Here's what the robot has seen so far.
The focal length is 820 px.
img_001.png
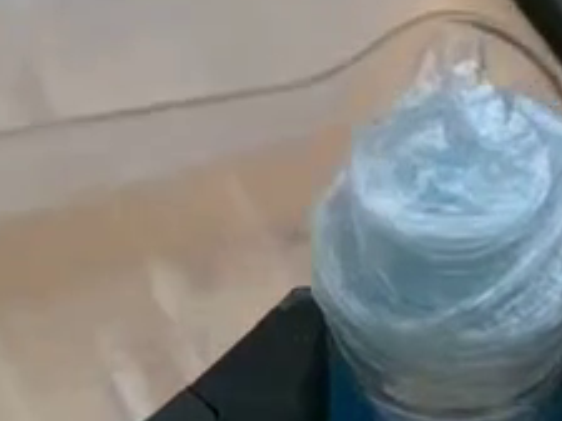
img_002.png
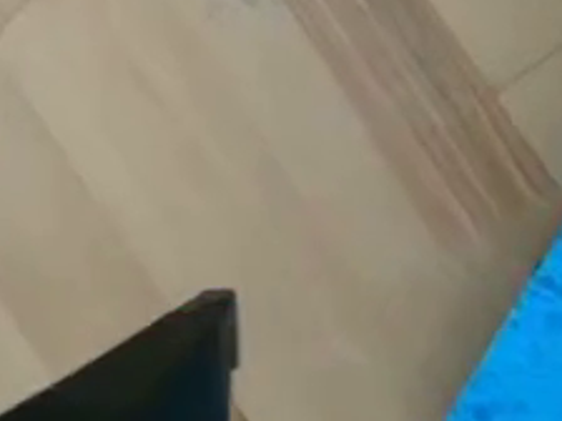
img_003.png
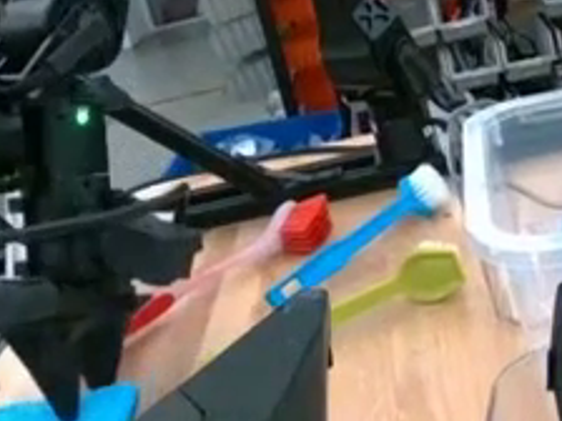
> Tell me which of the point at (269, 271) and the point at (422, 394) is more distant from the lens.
point at (269, 271)
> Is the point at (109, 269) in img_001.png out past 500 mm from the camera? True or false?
false
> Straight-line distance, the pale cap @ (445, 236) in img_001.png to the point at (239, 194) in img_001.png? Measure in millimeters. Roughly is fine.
221
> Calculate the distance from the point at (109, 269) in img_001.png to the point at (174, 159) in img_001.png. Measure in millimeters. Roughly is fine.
49
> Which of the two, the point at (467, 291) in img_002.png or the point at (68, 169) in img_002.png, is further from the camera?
point at (68, 169) in img_002.png
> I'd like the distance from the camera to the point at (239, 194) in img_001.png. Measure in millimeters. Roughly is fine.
303
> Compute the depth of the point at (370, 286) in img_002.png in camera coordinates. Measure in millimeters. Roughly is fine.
173
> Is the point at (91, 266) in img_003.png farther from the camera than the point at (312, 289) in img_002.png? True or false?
true
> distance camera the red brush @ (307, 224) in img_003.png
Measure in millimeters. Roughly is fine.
701
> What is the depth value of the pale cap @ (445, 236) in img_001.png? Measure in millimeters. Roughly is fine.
84
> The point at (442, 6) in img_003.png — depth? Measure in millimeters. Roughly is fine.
2408
